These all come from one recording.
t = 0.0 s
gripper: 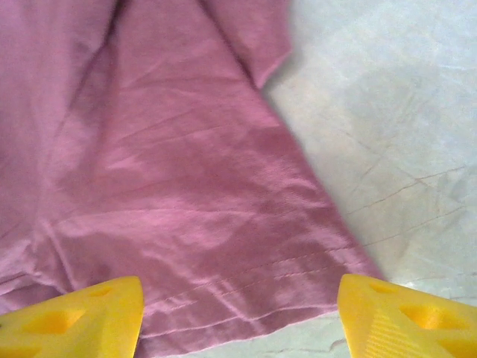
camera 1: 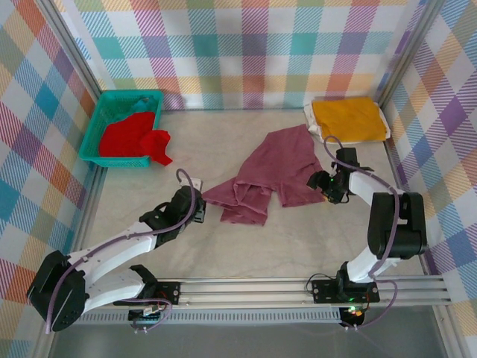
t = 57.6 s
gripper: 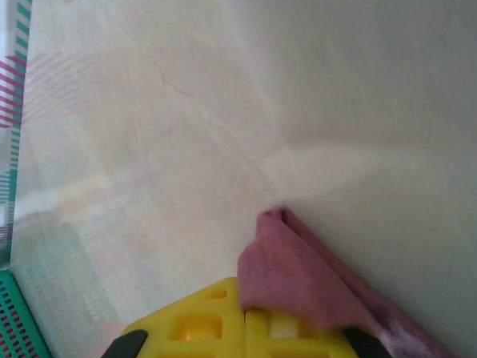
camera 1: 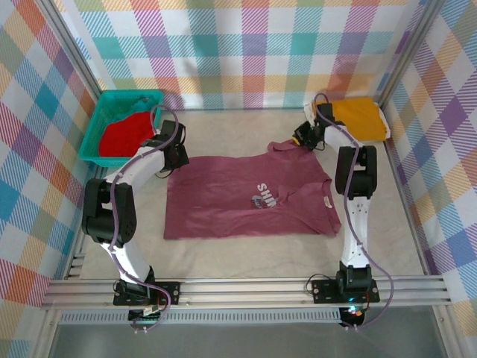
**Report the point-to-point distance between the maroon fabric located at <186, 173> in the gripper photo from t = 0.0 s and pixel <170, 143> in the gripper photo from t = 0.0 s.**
1.4 cm

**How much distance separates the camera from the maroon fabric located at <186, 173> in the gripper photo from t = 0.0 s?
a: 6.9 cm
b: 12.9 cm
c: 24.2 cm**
b

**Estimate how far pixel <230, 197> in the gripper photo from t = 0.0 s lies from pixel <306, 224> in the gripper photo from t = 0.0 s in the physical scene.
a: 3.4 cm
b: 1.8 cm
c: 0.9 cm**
a

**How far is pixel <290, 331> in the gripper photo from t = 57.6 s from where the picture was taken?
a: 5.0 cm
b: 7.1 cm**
b

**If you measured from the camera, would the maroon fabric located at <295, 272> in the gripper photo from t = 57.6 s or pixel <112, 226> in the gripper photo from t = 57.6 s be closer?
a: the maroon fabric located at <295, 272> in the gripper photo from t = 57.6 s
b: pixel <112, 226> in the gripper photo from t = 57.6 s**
a

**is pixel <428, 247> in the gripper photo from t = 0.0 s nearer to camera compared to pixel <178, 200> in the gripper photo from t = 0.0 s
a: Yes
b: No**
a

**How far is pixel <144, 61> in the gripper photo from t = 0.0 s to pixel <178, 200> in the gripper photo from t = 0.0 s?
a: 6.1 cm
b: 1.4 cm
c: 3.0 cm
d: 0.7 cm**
a

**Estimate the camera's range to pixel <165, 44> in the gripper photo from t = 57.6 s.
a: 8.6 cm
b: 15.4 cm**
a

